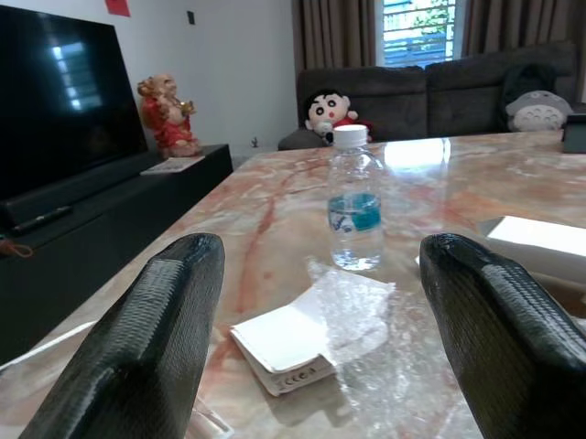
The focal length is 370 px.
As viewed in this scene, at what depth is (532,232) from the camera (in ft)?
0.856

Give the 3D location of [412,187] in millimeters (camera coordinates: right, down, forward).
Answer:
(175, -47, 565)

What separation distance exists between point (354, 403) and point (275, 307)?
0.392ft

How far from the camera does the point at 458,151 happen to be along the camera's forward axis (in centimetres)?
74.7

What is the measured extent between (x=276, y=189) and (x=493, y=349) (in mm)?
588

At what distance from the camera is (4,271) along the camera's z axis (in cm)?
85.8

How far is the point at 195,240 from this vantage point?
0.090 m

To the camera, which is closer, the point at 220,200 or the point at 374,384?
the point at 374,384

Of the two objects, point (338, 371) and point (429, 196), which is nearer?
point (338, 371)

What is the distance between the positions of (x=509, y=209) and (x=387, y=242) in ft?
0.558

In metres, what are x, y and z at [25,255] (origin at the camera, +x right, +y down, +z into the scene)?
(-0.661, 0.089, 0.895)

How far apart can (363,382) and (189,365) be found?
0.182m

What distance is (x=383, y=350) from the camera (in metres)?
0.243

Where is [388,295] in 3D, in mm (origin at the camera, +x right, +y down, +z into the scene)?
(61, 52, 250)

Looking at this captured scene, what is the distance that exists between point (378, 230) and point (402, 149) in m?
0.512

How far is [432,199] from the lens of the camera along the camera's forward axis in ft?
1.674

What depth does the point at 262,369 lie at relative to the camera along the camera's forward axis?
0.237 metres

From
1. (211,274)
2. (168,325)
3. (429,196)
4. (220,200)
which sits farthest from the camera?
(220,200)

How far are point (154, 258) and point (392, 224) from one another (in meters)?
0.396

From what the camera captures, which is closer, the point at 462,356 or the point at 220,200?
the point at 462,356

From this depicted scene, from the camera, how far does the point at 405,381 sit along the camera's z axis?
22.5 cm

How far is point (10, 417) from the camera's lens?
231 mm

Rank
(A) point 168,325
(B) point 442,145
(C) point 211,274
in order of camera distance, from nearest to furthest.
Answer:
(A) point 168,325 < (C) point 211,274 < (B) point 442,145
